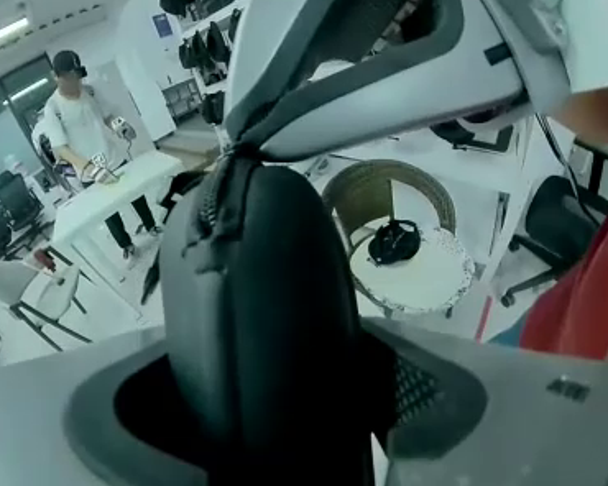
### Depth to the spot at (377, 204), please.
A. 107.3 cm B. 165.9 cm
A

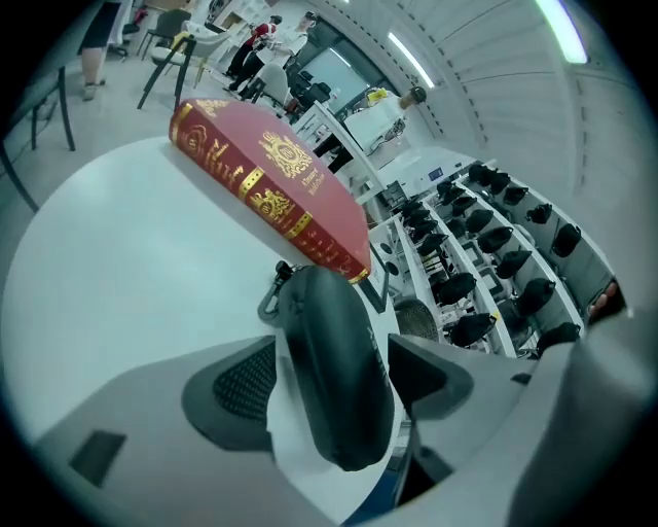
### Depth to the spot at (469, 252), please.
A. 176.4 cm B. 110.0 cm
B

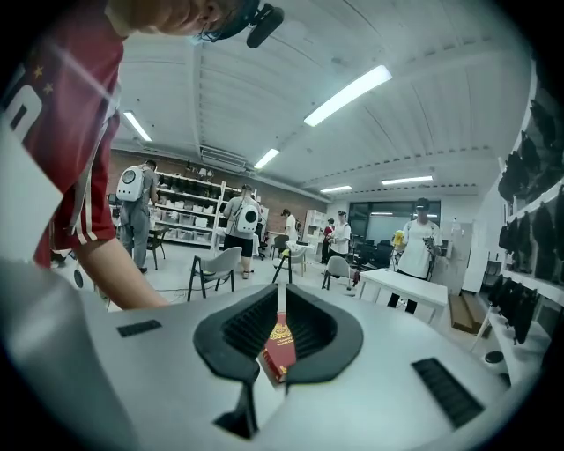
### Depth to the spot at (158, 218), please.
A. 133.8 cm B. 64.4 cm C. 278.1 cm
C

